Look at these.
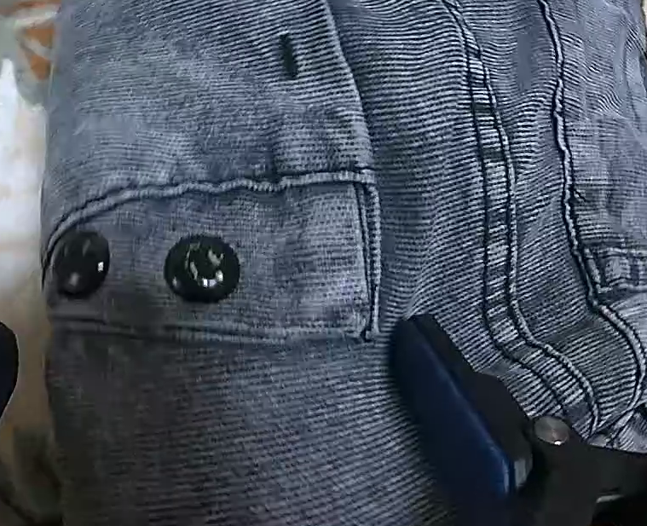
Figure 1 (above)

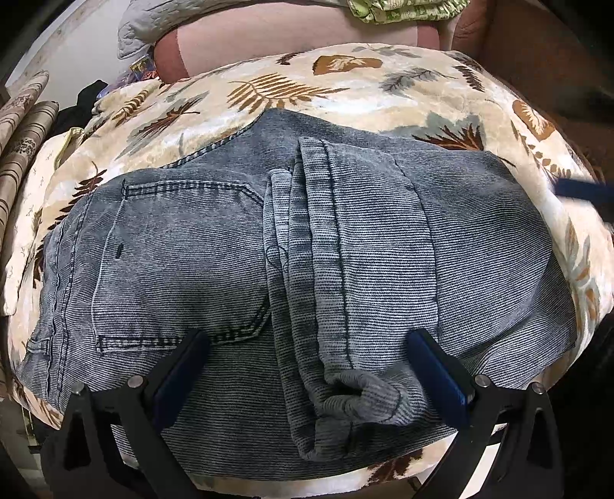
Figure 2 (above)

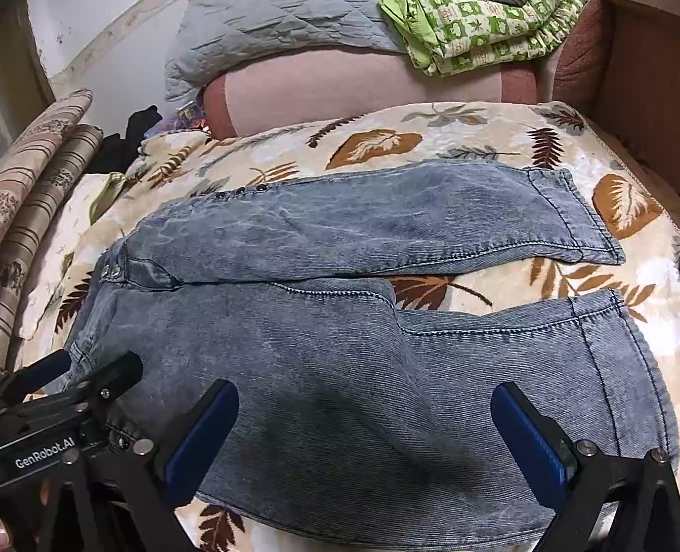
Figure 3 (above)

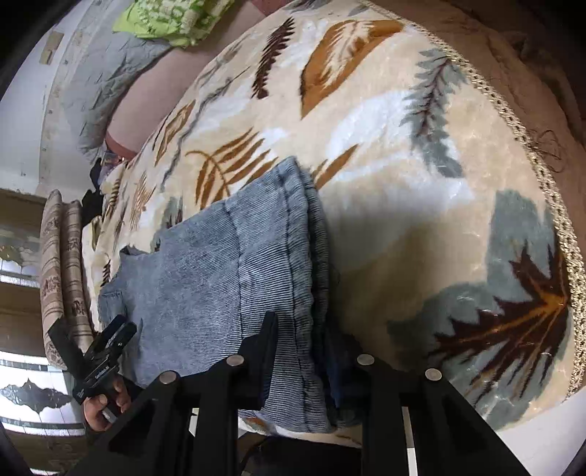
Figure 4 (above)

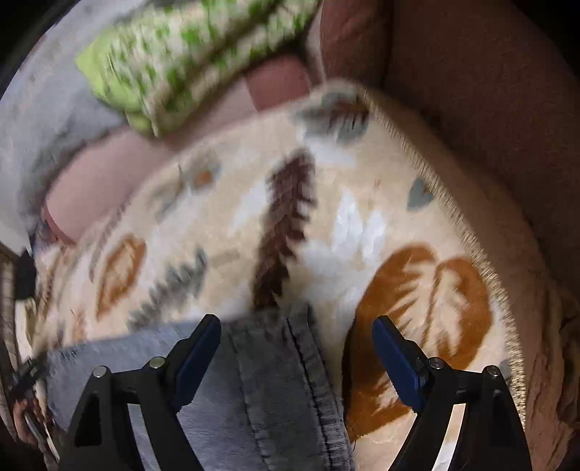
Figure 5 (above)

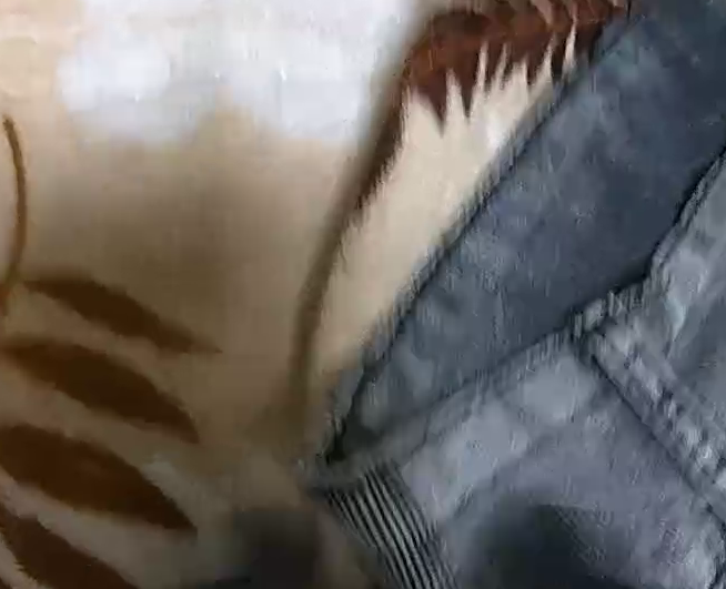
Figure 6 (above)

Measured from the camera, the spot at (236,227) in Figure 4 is sixteen centimetres away.
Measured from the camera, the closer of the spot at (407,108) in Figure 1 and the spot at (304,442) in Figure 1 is the spot at (304,442) in Figure 1.
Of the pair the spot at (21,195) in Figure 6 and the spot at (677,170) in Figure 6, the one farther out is the spot at (677,170) in Figure 6.
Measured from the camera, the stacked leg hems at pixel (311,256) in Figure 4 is twelve centimetres away.
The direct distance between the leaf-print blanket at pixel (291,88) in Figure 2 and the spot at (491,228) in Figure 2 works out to twenty-nine centimetres.
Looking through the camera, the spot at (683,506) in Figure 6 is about twelve centimetres away.
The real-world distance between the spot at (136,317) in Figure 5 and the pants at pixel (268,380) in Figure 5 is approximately eighteen centimetres.
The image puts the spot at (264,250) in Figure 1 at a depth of ten centimetres.
